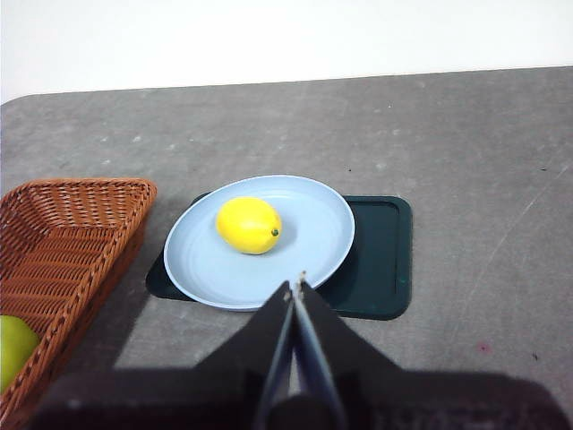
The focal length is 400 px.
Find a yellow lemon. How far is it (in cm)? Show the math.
Pixel: (248, 225)
Opposite edges: (217, 225), (281, 225)
Apparent size = 281 - 217 = 64 px
True size: about 6.5 cm
Depth = focal length * true size / apparent size = 400 * 6.5 / 64 = 40.6 cm
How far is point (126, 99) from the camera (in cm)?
79.2
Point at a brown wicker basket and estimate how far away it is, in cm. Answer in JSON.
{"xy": [62, 234], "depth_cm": 49.0}
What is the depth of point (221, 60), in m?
0.755
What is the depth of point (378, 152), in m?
0.545
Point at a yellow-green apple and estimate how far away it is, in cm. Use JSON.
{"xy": [13, 349], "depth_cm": 30.8}
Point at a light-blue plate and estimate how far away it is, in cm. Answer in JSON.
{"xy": [304, 261], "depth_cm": 40.4}
